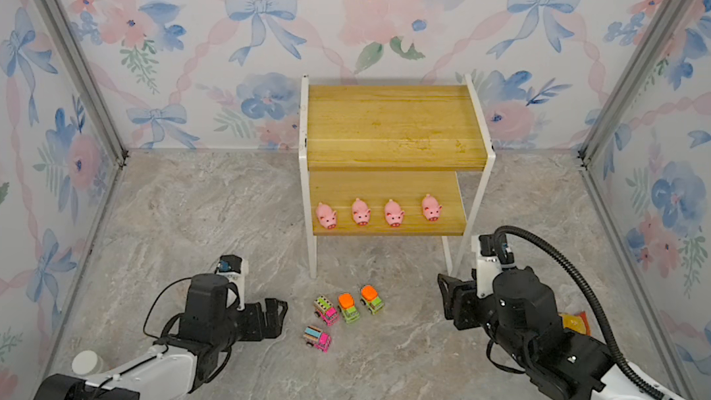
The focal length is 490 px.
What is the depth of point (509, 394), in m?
0.866
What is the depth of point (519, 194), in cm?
114.2
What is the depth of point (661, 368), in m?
0.900
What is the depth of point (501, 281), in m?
0.624
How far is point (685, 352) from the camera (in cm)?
93.7
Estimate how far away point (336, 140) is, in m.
0.785
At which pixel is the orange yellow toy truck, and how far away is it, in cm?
(369, 298), 94.6 cm
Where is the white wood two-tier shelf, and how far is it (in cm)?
(376, 159), 76.2 cm
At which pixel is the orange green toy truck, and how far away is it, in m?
(346, 304), 0.936 m
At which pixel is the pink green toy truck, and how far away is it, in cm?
(324, 310), 93.0 cm
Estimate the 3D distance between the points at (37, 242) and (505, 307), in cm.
82.9
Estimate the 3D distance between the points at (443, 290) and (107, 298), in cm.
65.3
